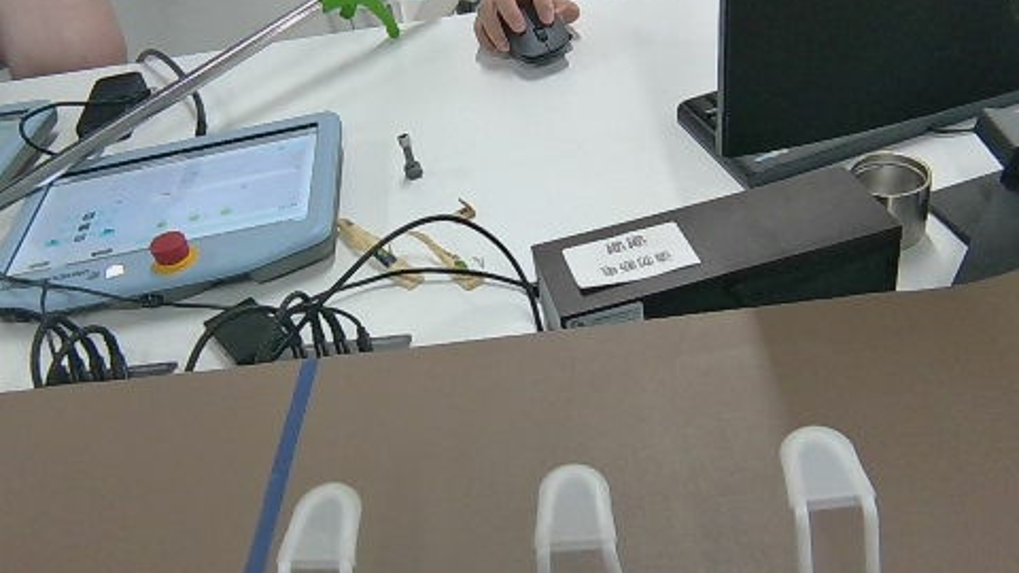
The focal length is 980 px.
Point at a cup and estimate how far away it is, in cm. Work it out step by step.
Location: (894, 177)
Endpoints: (880, 153), (924, 223)
Span in pixels = √((924 - 880)² + (223 - 153)²) = 83 px
Real span ≈ 6.1 cm
Depth = focal length × real span / span in pixels = 980 × 6.1 / 83 = 72.0 cm
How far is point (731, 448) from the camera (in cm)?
45.9
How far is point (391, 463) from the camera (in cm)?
48.5
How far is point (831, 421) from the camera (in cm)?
46.3
